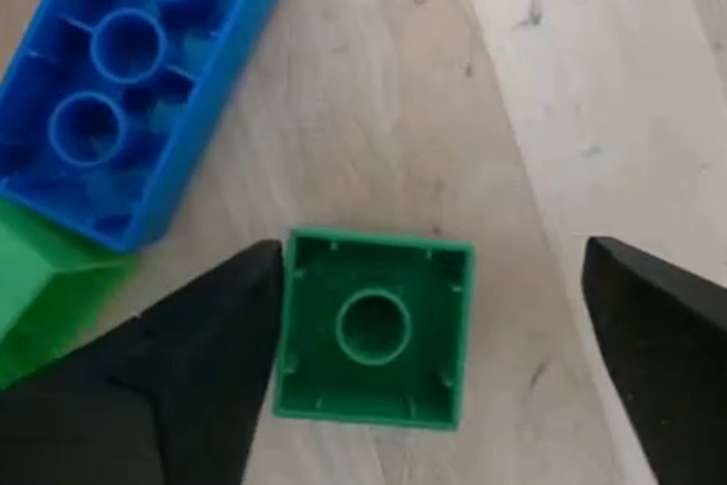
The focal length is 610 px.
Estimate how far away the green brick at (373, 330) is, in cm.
10.5
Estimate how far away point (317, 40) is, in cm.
12.7
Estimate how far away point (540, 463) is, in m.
0.124
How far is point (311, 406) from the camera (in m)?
0.102
